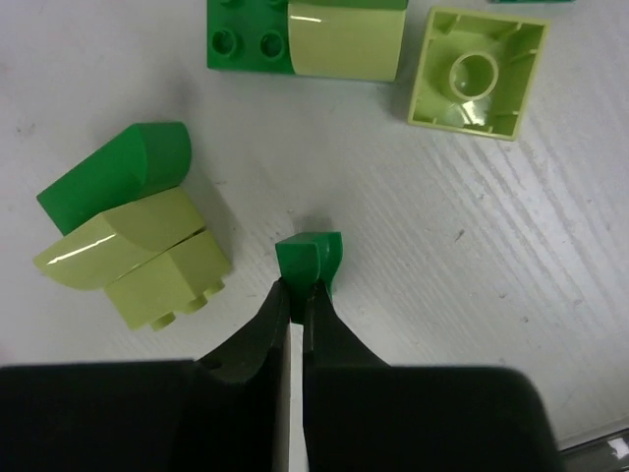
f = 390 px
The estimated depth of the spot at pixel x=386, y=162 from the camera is 6 inches.
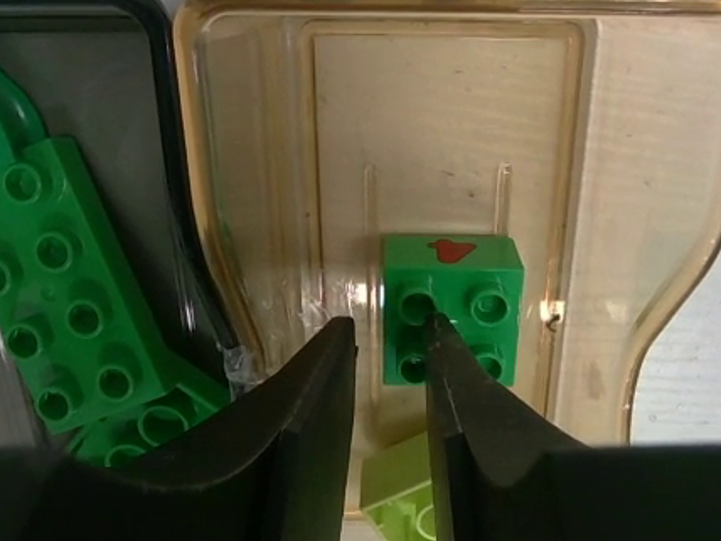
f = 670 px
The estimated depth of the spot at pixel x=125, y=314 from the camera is 6 inches.
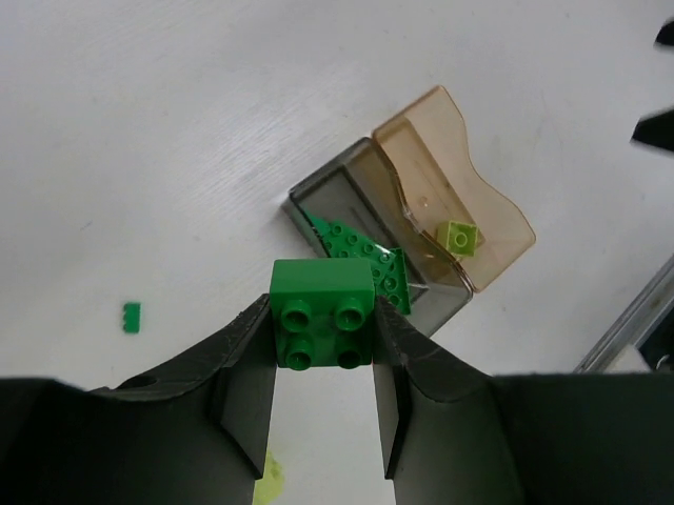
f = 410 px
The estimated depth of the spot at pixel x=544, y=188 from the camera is 17 inches.
